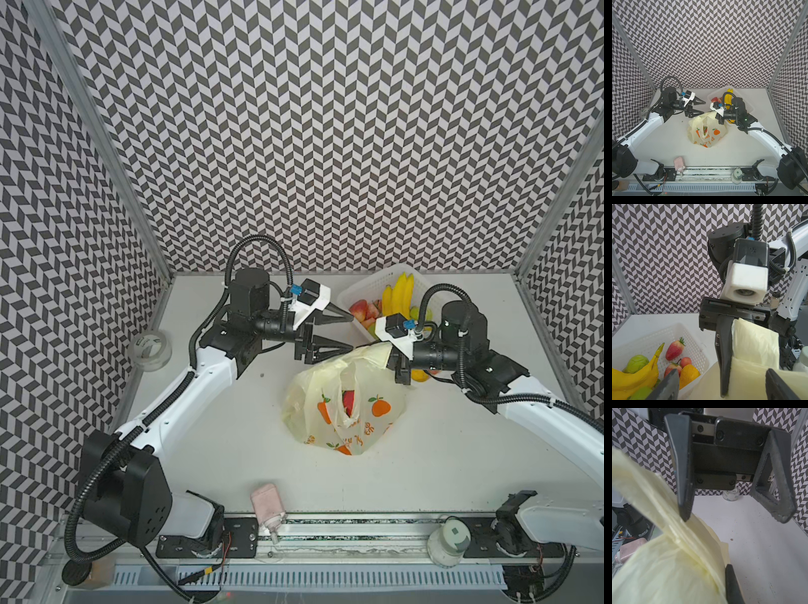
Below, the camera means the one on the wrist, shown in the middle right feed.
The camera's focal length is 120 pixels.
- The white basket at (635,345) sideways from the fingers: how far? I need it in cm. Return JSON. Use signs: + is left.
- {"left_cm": 28.3}
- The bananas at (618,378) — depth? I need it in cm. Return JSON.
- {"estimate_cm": 32.9}
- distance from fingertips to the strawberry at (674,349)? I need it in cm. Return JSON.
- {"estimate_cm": 41.1}
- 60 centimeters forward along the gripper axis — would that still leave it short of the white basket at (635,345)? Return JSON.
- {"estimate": false}
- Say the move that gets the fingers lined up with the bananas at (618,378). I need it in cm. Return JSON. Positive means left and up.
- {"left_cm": 26.6, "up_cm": -22.6}
